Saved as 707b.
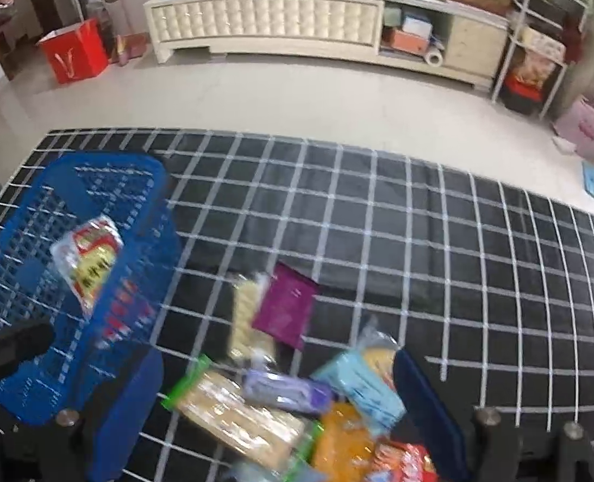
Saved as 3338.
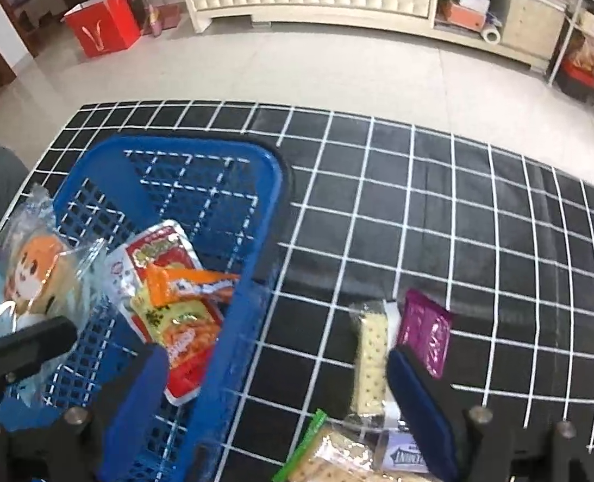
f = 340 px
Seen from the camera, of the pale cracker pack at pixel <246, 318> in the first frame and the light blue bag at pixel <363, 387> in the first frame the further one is the pale cracker pack.
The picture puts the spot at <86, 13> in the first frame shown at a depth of 56.0 in.
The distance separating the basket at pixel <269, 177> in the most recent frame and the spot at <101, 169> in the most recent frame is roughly 5.9 in.
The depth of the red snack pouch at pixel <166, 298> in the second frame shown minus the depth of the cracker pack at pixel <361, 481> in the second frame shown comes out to 1.9 in.
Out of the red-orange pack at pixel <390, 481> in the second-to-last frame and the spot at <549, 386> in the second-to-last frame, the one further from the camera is the spot at <549, 386> in the second-to-last frame.
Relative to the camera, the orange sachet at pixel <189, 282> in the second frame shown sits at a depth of 9.6 in.
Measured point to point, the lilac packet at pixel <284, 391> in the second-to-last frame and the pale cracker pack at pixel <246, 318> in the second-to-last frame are 3.4 in apart.
